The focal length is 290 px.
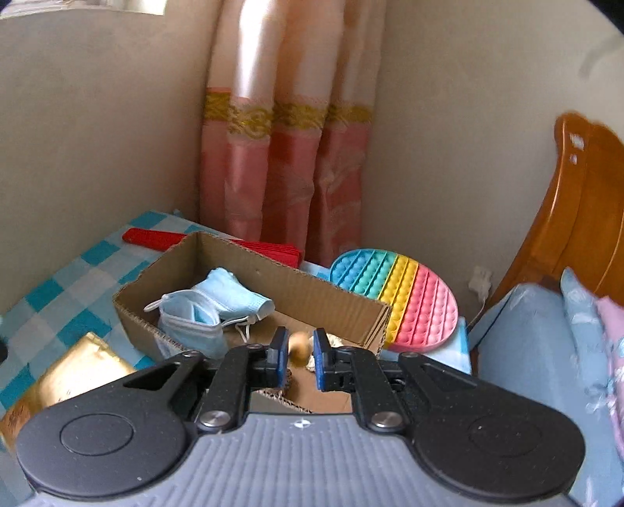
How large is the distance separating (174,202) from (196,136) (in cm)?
14.3

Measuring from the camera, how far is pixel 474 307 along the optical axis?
1.055 m

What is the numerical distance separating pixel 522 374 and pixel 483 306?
403 millimetres

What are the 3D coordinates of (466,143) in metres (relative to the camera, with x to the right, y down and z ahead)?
(0.544, -0.414, 0.791)

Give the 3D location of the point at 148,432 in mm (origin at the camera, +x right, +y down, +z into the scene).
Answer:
(-32, 34, 47)

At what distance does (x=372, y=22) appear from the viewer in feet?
1.826

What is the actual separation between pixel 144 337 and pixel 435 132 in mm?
970

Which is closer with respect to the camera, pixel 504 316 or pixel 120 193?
pixel 120 193

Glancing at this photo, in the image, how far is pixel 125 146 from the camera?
36.8 cm

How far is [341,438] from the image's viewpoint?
0.168 feet

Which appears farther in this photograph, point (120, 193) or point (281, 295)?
point (120, 193)

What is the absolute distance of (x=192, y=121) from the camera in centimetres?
49.2

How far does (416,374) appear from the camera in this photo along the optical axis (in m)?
0.077

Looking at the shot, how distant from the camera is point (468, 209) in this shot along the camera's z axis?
0.900 metres

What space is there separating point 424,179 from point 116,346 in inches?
38.69

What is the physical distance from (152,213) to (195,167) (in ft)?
0.514

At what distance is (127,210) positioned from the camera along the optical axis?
427 millimetres

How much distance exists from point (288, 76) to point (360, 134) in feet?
1.458

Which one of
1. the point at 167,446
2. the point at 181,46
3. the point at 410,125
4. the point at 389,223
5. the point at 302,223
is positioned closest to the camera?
the point at 167,446

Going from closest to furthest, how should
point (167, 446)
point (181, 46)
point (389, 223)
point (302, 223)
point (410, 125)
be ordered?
point (167, 446)
point (181, 46)
point (302, 223)
point (410, 125)
point (389, 223)

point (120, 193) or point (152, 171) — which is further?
point (152, 171)

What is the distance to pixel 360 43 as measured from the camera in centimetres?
51.7

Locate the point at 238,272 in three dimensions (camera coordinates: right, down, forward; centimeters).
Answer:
(-7.1, 0.5, 31.6)
